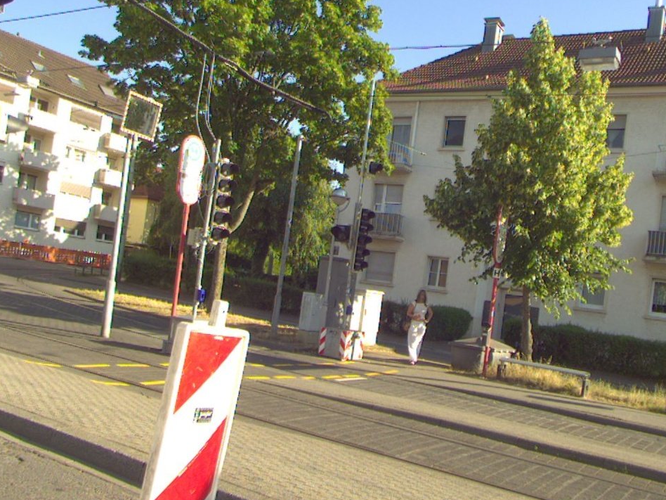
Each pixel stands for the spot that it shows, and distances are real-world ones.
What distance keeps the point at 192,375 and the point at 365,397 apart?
2618mm

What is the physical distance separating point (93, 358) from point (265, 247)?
1202 inches

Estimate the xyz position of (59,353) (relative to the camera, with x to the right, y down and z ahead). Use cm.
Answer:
(-410, 151, 1064)

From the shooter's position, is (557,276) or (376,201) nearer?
(557,276)

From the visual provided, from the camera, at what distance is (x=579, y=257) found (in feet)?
50.8

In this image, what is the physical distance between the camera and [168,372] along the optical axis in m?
10.1

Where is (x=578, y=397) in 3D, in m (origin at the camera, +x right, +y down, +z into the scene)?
(4.93, 2.85, 13.54)

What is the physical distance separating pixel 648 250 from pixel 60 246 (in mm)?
44074

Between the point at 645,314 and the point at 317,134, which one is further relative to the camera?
the point at 645,314

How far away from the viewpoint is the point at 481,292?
2800cm

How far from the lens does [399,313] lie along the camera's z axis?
2504 cm

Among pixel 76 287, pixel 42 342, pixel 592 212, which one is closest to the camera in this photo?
pixel 42 342

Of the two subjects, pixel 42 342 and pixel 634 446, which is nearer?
pixel 634 446

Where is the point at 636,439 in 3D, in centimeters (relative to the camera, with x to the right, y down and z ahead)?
(457, 273, 1009)

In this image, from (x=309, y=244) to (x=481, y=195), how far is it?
2949 cm

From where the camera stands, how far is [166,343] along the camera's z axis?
1400cm

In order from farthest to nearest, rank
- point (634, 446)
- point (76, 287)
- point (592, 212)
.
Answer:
point (76, 287), point (592, 212), point (634, 446)

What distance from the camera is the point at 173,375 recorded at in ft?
32.8

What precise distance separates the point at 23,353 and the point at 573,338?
16.5 metres

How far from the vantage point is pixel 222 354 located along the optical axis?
45.0 feet

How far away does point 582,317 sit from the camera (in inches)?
1002

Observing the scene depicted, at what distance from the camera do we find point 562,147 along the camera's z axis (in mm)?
13559

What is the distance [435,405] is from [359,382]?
1.88m
